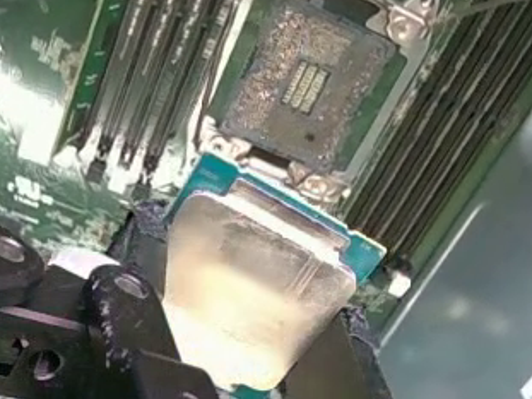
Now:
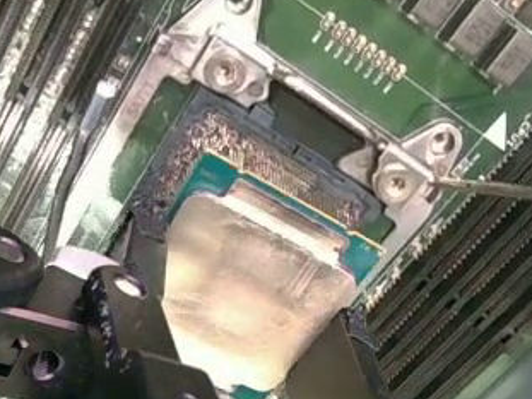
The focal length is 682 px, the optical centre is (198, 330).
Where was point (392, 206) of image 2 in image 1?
[403, 45]
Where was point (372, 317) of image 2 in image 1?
[403, 125]
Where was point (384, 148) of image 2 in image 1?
[391, 8]
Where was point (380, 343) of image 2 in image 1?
[411, 143]
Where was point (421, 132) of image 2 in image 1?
out of view
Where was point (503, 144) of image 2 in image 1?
out of view
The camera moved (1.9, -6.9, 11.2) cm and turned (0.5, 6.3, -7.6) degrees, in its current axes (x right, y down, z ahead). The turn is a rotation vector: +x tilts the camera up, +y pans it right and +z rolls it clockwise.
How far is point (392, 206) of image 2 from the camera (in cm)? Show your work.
In image 1: (403, 45)
Lens distortion: small
Without the rotation = (403, 45) rotated by (-0.5, -6.3, 7.6) degrees = (357, 84)
Shift in y = 84 - 206 = -122 px
Pixels from centre = 84 - 330 = -246 px
Depth = (focal length × move down - pixels from centre × move ahead) / shift = (682 × (-6.9) - (-246) × 11.2) / (-122) = (-4705.8 - (-2755.2)) / (-122) = -1950.6 / (-122) = 16.0 cm
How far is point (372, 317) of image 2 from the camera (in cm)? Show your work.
In image 1: (403, 125)
Lens distortion: small
Without the rotation = (403, 125) rotated by (-0.5, -6.3, 7.6) degrees = (347, 160)
Shift in y = 160 - 317 = -157 px
Pixels from centre = 160 - 330 = -170 px
Depth = (focal length × move down - pixels from centre × move ahead) / shift = (682 × (-6.9) - (-170) × 11.2) / (-157) = (-4705.8 - (-1904)) / (-157) = -2801.8 / (-157) = 17.8 cm
